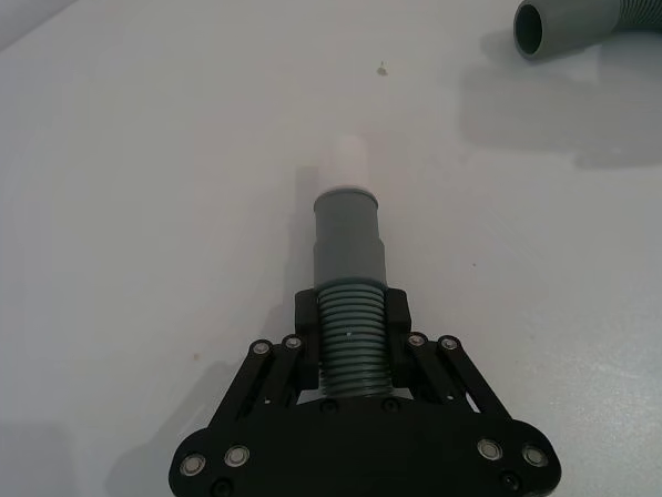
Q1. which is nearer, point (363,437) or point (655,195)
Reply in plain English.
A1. Weighing point (363,437) against point (655,195) for camera distance, the nearer is point (363,437).

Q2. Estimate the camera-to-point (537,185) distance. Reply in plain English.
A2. Looking through the camera, point (537,185) is about 8.0 inches away.

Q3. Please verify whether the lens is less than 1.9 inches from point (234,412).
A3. No.

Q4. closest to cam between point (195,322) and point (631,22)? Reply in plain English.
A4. In the depth comparison of point (195,322) and point (631,22), the closer one is point (195,322).

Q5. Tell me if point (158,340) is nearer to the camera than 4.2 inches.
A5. No.

